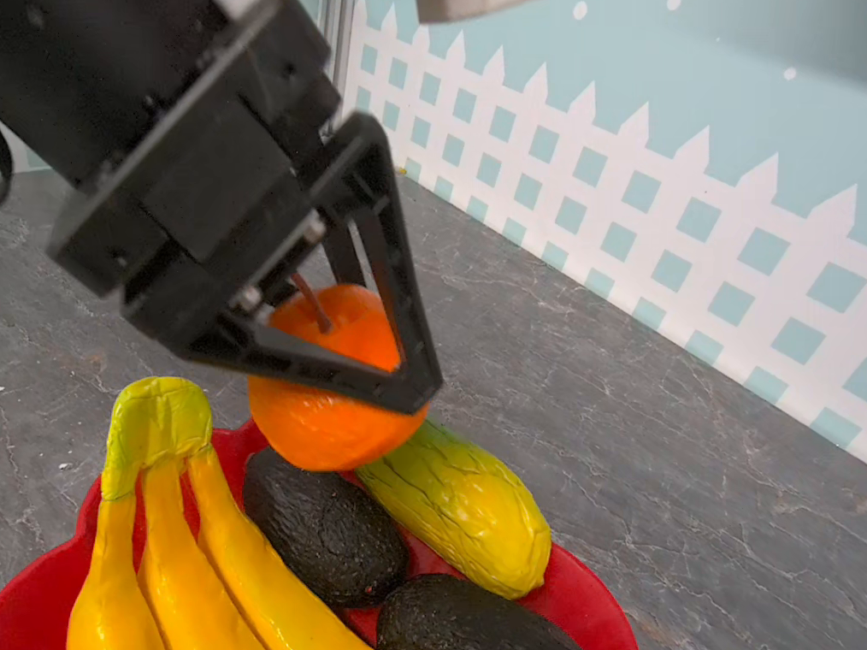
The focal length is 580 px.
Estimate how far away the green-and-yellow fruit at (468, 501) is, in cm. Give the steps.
Actual size: about 4.9 cm
Edge pixels: (432, 547), (501, 461)
Size in the image = sqrt((501 - 432)^2 + (547 - 461)^2) = 110 px
Depth = focal length * actual size / size in the image = 580 * 4.9 / 110 = 25.8 cm
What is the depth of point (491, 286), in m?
0.56
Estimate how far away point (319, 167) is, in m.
0.13
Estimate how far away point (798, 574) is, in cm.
35.7
